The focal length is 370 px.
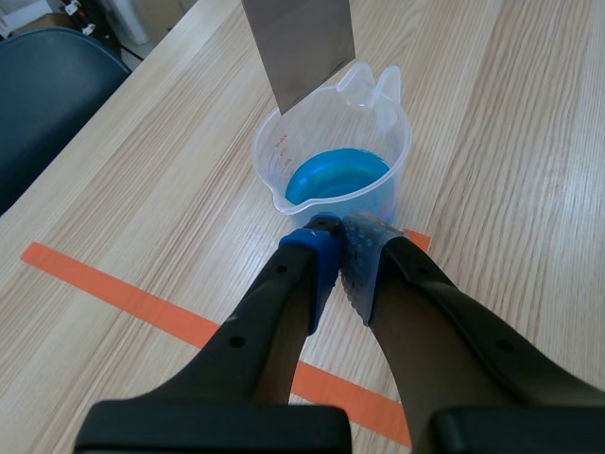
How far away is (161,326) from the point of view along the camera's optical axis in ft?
0.896

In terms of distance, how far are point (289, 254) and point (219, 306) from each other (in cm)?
18.8

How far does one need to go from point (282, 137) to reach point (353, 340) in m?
0.140

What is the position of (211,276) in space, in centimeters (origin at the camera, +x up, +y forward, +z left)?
(-3.3, 28.7, 7.3)

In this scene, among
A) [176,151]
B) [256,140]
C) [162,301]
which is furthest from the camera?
[176,151]

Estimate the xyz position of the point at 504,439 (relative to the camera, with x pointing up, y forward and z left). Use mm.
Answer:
(-24, 43, -23)

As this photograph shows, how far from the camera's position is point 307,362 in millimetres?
237

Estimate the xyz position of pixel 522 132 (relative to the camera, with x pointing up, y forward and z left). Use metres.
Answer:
(0.081, 0.296, -0.174)

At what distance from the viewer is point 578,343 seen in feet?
0.697

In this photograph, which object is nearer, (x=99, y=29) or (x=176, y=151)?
(x=176, y=151)

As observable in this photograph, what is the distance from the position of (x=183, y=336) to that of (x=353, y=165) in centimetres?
17.3

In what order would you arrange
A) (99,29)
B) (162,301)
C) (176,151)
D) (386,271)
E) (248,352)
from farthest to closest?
(99,29), (176,151), (162,301), (386,271), (248,352)

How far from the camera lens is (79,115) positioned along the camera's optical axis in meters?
0.471

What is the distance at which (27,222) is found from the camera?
364 millimetres

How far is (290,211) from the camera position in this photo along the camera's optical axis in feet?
0.639

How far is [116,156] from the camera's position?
1.269 feet

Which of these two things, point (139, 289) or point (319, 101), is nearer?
point (319, 101)

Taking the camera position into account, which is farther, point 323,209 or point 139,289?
point 139,289

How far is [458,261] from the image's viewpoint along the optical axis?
0.252 m

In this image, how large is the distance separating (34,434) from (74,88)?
0.393 metres

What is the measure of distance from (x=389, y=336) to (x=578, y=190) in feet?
0.781

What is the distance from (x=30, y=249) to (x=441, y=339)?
0.391 metres

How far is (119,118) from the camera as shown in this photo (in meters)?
0.421
